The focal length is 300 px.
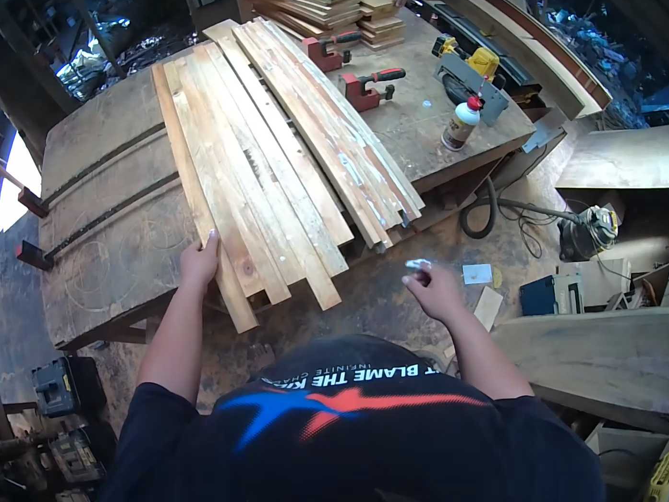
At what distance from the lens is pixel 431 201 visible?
1.43 meters

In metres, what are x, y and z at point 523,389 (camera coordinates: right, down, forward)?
(0.314, 0.219, 0.371)

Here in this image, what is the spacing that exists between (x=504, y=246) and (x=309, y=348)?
5.847 feet

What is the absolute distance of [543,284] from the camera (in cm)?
141.1

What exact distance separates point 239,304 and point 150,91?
2.999ft

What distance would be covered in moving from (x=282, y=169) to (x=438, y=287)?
42.2cm

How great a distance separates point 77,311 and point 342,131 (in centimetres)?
86.4

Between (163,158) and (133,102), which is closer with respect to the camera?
(163,158)

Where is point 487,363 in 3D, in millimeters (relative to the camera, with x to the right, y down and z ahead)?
(259, 182, 418)

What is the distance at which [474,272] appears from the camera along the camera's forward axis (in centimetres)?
161.3

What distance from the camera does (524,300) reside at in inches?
62.71

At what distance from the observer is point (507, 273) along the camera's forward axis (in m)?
1.65

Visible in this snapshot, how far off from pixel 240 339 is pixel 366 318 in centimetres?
65.0

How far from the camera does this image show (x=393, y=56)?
94.2 cm

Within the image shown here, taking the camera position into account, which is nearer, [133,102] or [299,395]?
[299,395]

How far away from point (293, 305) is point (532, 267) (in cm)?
159.6

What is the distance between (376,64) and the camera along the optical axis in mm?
899

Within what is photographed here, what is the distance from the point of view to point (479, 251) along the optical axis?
1.62 meters

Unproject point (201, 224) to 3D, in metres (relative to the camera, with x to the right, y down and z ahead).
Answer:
(-0.287, -0.059, 0.594)

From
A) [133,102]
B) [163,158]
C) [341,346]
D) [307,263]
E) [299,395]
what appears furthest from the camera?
[133,102]

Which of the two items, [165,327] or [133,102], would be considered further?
[133,102]

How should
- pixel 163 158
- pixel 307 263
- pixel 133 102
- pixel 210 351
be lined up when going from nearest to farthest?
1. pixel 307 263
2. pixel 163 158
3. pixel 133 102
4. pixel 210 351

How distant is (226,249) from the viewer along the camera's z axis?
0.59m
